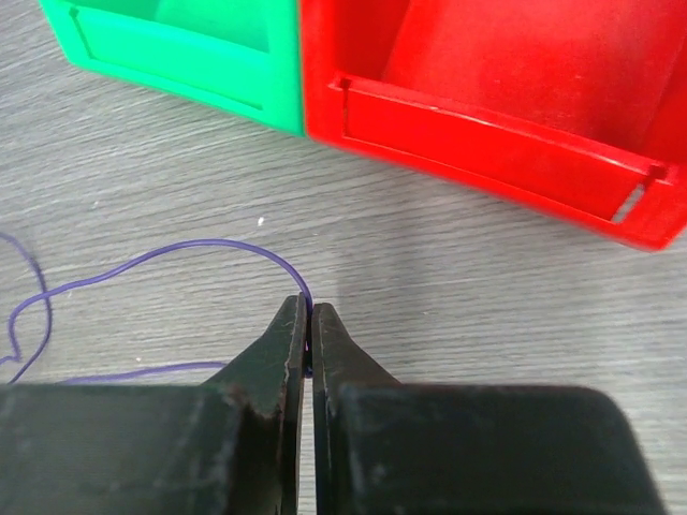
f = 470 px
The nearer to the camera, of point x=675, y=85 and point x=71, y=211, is point x=675, y=85.
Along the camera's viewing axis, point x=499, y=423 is 3.3 cm out.
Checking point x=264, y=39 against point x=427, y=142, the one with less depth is point x=427, y=142.
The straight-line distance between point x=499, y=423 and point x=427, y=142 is 12.5 cm.
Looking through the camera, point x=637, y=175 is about 12.7 cm away.
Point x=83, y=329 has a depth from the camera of 22.8 cm.
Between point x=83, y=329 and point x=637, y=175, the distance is 24.1 cm.
